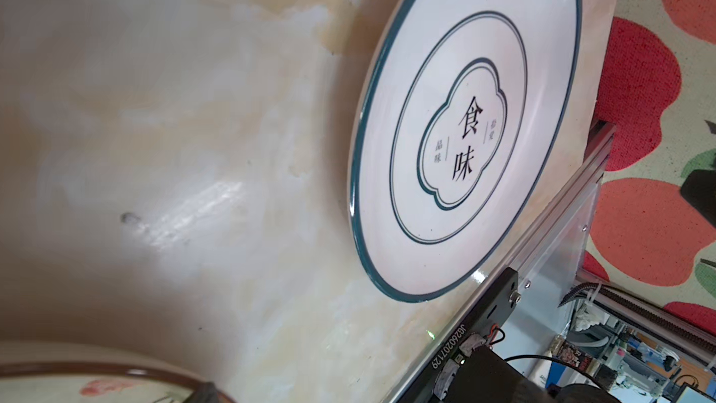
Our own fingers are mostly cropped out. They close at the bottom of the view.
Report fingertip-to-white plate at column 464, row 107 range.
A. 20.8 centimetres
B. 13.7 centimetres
B. 13.7 centimetres
